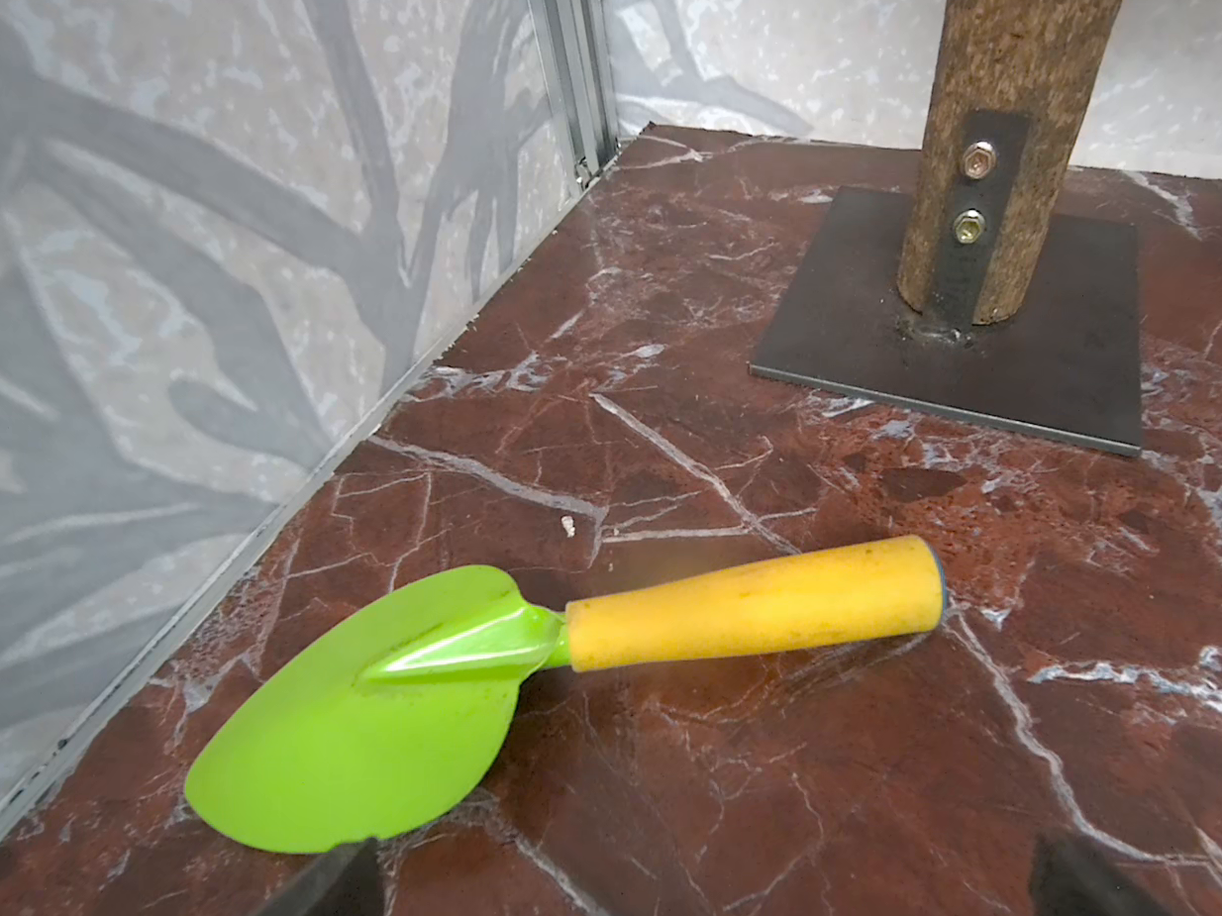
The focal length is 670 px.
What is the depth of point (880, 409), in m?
0.252
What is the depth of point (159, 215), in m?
0.239
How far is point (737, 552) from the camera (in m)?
0.216
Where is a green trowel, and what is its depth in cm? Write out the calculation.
Location: (362, 739)
Opposite edges: (185, 793), (810, 552)
Apparent span = sqrt((810 - 185)**2 + (793 - 552)**2) = 670 px
Actual span ~ 17.8 cm
Depth = focal length * actual span / apparent span = 670 * 17.8 / 670 = 17.8 cm
